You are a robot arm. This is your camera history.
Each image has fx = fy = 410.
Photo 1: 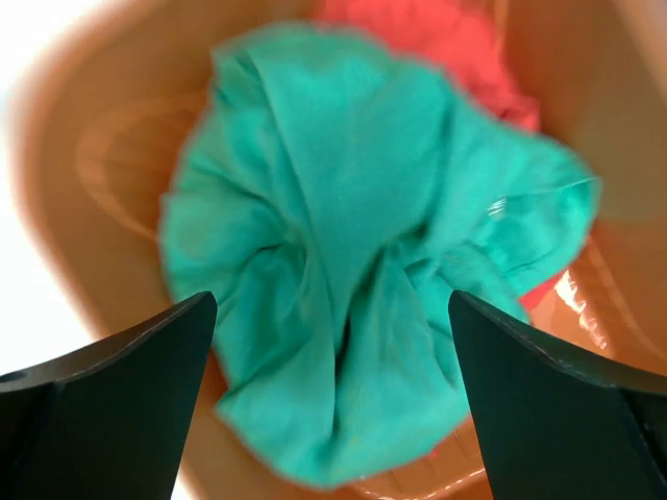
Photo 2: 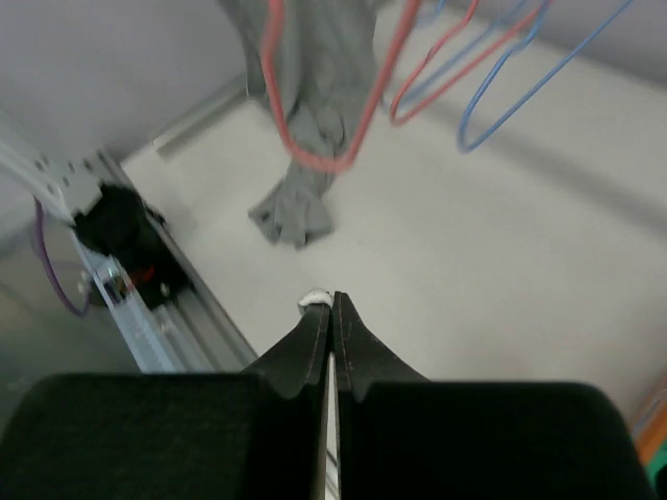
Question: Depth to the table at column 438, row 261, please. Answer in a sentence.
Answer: Looking through the camera, the table at column 438, row 261 is about 21 inches away.

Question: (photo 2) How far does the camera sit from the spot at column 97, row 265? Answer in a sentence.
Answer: From where the picture was taken, the spot at column 97, row 265 is about 25 inches away.

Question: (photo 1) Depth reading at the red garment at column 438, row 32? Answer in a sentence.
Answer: The red garment at column 438, row 32 sits 10 inches from the camera.

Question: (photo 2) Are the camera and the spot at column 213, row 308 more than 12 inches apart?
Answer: Yes.

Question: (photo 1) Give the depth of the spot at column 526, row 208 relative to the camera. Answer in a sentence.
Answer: Relative to the camera, the spot at column 526, row 208 sits at a depth of 10 inches.

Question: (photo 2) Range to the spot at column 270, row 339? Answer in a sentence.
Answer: Along the camera's viewing axis, the spot at column 270, row 339 is 20 inches out.

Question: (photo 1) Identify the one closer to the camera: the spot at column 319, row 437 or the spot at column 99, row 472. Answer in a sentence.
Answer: Measured from the camera, the closer of the spot at column 319, row 437 and the spot at column 99, row 472 is the spot at column 99, row 472.

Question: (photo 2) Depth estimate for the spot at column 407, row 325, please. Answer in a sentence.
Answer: The camera depth at the spot at column 407, row 325 is 19 inches.

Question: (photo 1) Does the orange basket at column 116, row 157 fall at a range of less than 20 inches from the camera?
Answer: Yes.

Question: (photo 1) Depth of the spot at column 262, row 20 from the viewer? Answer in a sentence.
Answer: The spot at column 262, row 20 is at a depth of 9 inches.

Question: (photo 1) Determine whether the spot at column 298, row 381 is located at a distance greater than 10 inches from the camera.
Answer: No.

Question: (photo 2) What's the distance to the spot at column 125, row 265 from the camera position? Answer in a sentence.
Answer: From the lens, the spot at column 125, row 265 is about 23 inches away.

